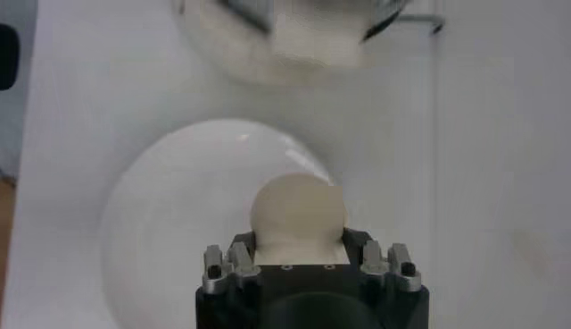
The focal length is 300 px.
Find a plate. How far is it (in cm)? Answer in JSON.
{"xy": [161, 223], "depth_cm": 36.2}
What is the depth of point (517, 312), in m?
0.38
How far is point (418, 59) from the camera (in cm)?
51.6
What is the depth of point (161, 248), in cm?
36.0
